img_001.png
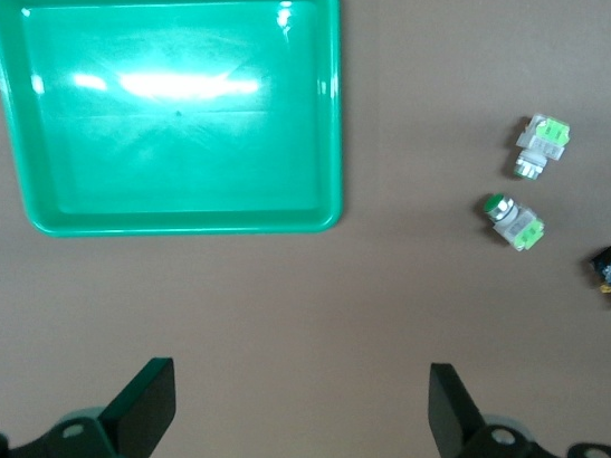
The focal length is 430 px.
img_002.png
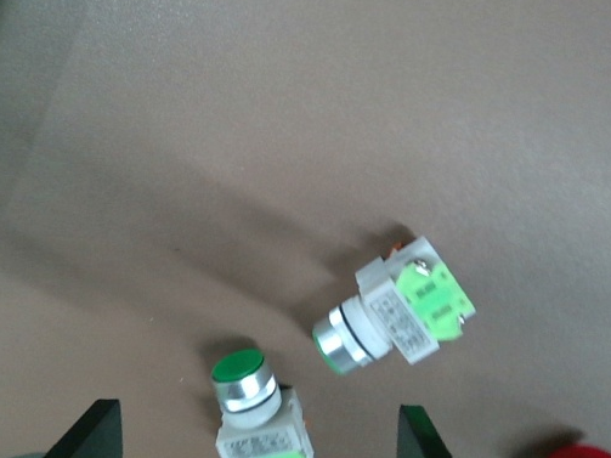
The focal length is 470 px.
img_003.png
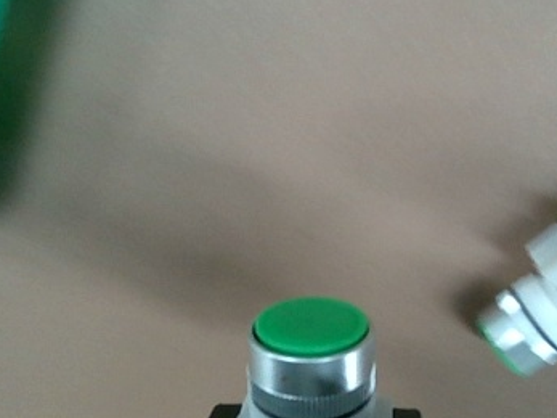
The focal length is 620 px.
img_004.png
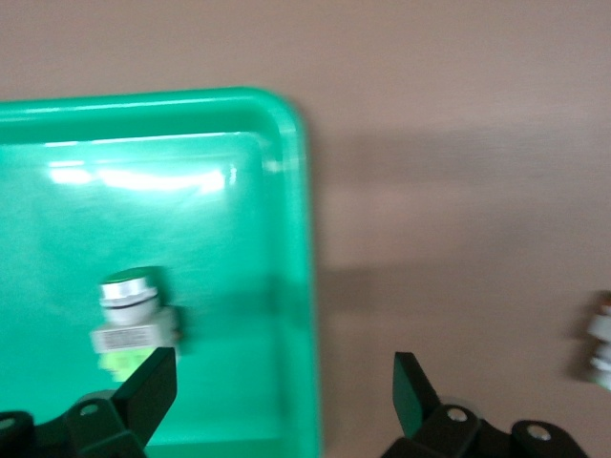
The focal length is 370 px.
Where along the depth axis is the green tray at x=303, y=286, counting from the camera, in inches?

8.4 in.

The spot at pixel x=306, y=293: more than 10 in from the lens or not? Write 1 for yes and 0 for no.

0

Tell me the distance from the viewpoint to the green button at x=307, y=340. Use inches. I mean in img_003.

The green button at x=307, y=340 sits about 5.1 in away.

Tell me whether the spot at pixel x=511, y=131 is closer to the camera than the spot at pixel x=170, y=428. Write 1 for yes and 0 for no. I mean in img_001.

1

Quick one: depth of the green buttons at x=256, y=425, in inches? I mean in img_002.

8.1 in or so.

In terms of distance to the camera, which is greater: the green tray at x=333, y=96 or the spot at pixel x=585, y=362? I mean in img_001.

The more distant is the spot at pixel x=585, y=362.

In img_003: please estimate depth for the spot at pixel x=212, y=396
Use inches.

Close to 10.1 in.

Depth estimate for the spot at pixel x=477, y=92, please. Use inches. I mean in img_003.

Roughly 8.0 in from the viewpoint.

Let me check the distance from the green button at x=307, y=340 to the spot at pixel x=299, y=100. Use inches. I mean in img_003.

Roughly 4.2 in in a straight line.

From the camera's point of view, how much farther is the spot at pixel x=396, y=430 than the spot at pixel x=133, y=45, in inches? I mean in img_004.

2.0 in behind.

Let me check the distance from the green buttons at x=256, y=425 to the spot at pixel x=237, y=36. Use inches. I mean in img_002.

It's about 6.5 in.

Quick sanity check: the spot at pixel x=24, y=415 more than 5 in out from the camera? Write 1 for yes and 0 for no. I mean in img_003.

1

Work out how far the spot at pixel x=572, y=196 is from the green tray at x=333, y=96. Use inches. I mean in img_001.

About 11.4 in, straight-line.

